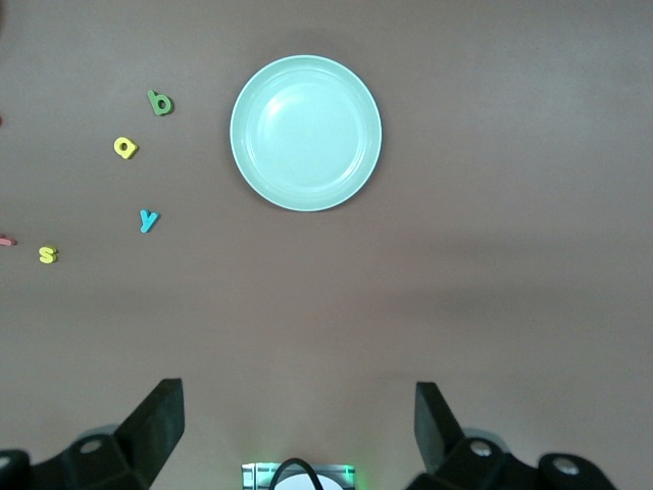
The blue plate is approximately 19.7 cm in width.
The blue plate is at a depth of 52.9 cm.
